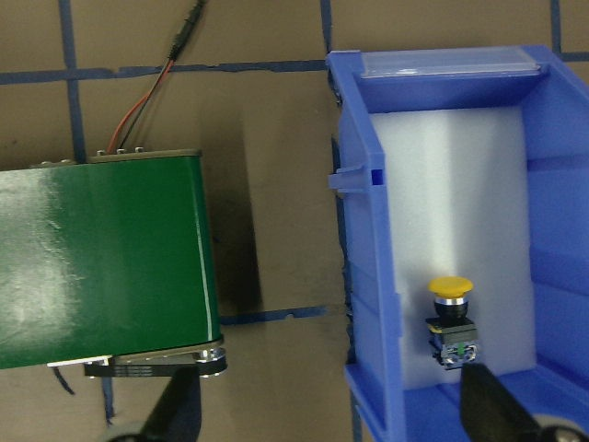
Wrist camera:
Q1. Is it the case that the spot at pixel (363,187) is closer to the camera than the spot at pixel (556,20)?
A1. yes

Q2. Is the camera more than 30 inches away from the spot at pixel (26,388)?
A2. no

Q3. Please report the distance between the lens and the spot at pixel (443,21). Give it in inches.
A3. 16.2 inches

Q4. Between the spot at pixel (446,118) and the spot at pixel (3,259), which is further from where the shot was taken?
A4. the spot at pixel (446,118)

